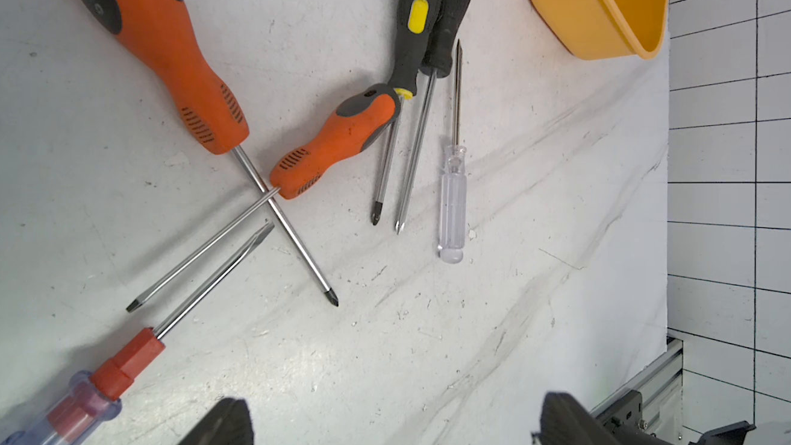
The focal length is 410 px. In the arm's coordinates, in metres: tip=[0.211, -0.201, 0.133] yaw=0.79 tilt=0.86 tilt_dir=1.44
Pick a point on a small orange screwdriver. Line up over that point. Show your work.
Small orange screwdriver: pixel (366, 112)
Where the gripper would land: (205, 303)
Gap right in the picture ≈ 0.073 m
Gap up in the picture ≈ 0.084 m
Picture right, in the arm's axes = (cos(yaw), sin(yaw)) = (cos(0.79), sin(0.79)) = (0.704, 0.710)
Picture up, in the arm's axes = (-sin(yaw), cos(yaw)) = (-0.710, 0.704)
Move = gap right × picture right + gap up × picture up = 0.073 × (0.704, 0.710) + 0.084 × (-0.710, 0.704) = (-0.008, 0.111) m
New position = tip + move = (0.211, -0.201) + (-0.008, 0.111) = (0.203, -0.090) m
Distance to move = √((-0.008)² + 0.111²) = 0.111 m
Already lined up (within 0.02 m)? 0.111 ≥ 0.02, so no
